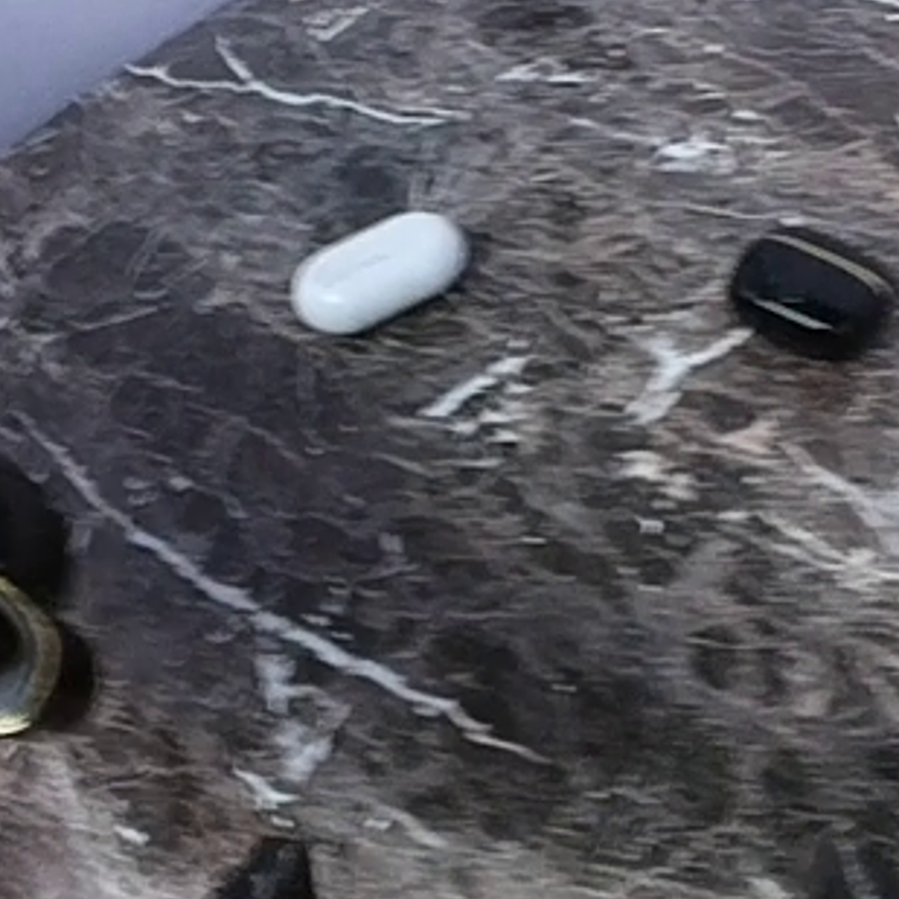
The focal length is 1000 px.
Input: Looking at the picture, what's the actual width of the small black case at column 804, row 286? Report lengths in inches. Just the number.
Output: 2.0
